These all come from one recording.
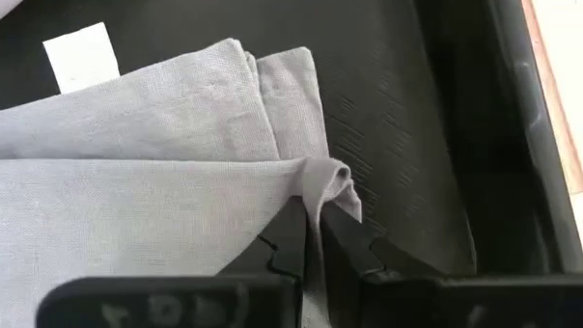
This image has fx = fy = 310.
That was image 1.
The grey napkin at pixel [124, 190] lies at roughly 10.8 cm from the camera.
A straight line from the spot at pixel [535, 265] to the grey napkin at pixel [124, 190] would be 13.8 cm long.
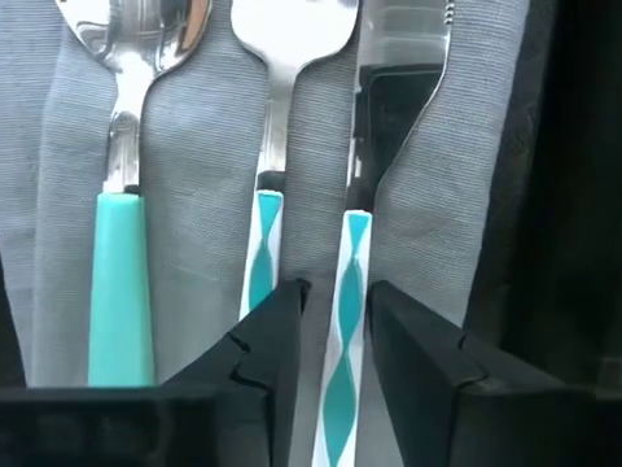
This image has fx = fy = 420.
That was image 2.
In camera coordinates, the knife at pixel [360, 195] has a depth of 9.9 cm.
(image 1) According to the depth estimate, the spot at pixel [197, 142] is 11.0 cm from the camera.
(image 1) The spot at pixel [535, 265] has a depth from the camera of 10.0 cm.
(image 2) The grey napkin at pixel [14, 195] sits 11.0 cm from the camera.
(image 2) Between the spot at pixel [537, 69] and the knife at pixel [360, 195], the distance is 4.8 cm.
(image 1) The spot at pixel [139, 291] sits 3.4 cm from the camera.
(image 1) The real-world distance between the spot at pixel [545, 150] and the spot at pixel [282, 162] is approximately 8.1 cm.
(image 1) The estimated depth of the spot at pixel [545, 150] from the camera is 9.5 cm.
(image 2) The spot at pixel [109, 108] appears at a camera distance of 10.1 cm.
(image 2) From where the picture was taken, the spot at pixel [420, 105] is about 9.4 cm away.
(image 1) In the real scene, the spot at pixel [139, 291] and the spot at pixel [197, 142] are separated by 8.1 cm, point to point.
